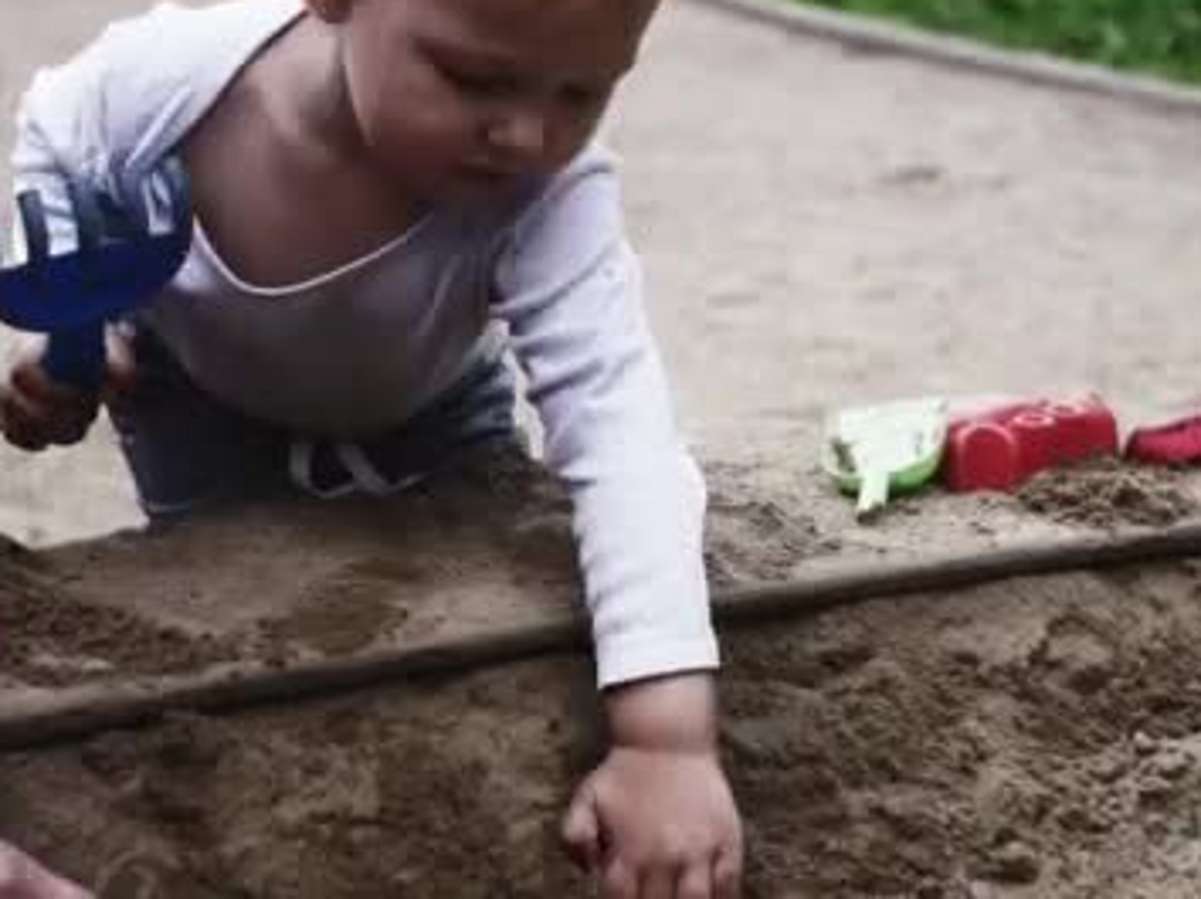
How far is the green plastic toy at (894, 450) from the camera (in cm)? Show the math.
Edge pixels: (824, 456), (943, 456)
Real span ≈ 12.2 cm
Apparent span = 943 − 824 = 119 px
Focal length ≈ 2720 px
Depth = focal length × real span ÷ apparent span = 2720 × 12.2 ÷ 119 = 278.9 cm
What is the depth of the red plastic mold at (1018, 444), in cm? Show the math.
Edge pixels: (939, 474), (1115, 416)
Real span ≈ 19.2 cm
Apparent span = √((1115 − 939)² + (474 − 416)²) = 185 px
Depth = focal length × real span ÷ apparent span = 2720 × 19.2 ÷ 185 = 282.3 cm
